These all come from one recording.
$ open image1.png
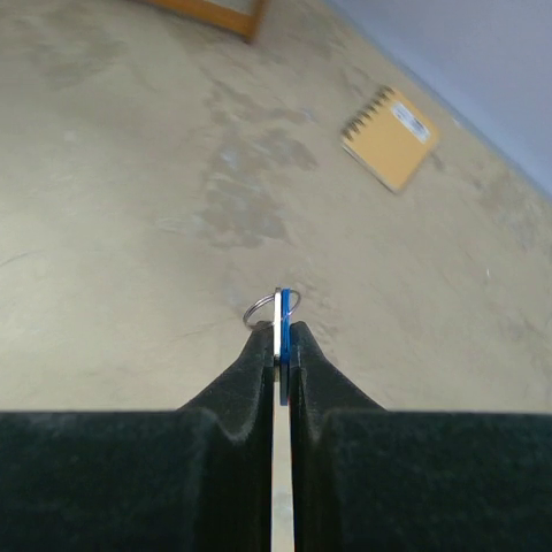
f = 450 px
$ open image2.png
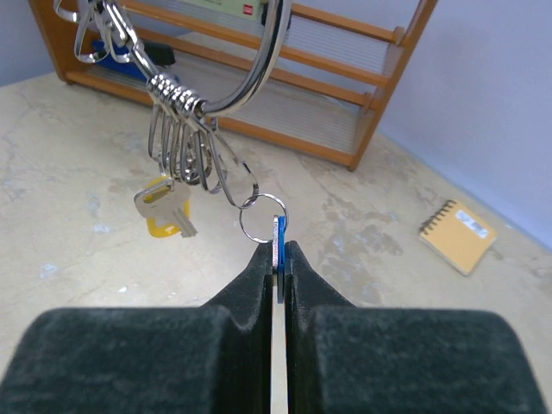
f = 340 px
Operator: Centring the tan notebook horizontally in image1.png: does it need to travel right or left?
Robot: left
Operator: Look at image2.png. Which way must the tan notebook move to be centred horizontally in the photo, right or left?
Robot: left
